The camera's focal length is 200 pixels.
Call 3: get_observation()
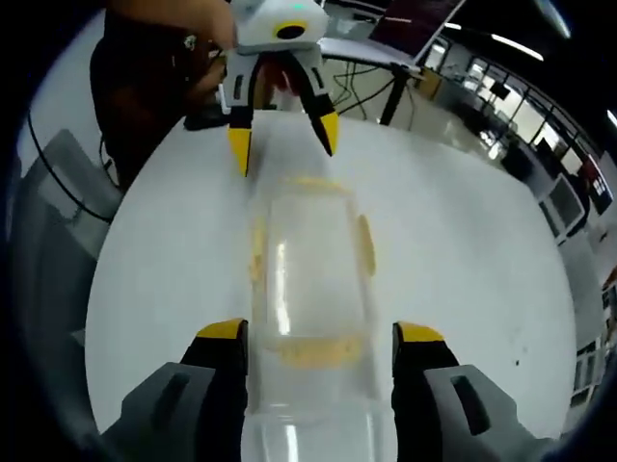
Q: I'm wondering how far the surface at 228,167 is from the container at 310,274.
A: approx 18.1 centimetres
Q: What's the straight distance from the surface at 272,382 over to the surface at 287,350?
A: Roughly 3.2 centimetres.
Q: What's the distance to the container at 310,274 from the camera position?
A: Looks like 18.8 centimetres.
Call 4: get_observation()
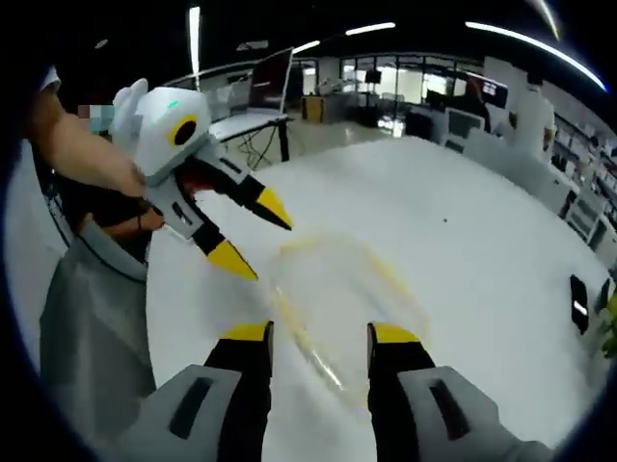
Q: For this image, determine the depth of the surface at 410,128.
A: 366.0 centimetres, roughly.
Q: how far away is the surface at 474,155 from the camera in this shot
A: Depth: 70.2 centimetres.
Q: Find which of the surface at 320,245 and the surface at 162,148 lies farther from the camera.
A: The surface at 320,245 is the more distant one.
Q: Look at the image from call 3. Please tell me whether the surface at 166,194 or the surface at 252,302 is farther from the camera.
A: It's the surface at 166,194.
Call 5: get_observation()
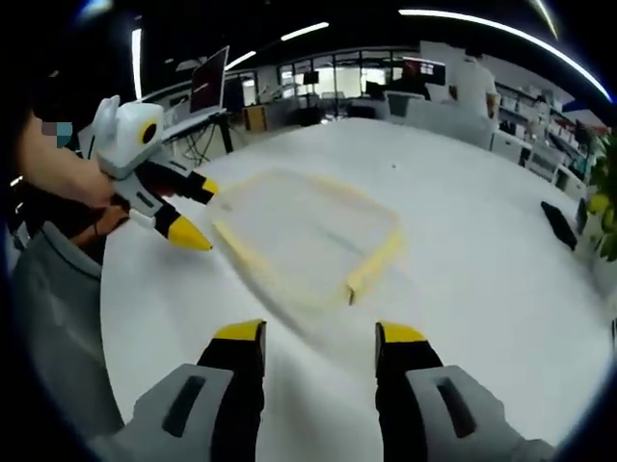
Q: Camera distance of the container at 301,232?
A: 25.1 centimetres from the camera.
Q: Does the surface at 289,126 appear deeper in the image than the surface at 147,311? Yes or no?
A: Yes
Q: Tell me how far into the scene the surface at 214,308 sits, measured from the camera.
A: Somewhere near 17.2 centimetres.
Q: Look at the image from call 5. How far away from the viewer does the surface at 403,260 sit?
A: That's 20.4 centimetres.
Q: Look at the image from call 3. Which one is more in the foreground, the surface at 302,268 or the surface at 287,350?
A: It looks like the surface at 287,350 is nearer.
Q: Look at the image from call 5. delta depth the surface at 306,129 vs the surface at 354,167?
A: 37.0 centimetres behind.
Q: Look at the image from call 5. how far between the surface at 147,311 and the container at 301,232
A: I get 21.7 centimetres.
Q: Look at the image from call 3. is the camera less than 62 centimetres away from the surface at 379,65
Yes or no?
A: Yes
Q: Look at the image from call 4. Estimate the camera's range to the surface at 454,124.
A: Close to 147.6 centimetres.
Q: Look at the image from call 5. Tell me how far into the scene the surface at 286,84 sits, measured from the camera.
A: Its depth is about 432.1 centimetres.
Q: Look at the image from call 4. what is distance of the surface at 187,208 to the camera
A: The surface at 187,208 sits about 15.3 centimetres away.
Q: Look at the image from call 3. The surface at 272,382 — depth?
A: 13.2 centimetres or so.
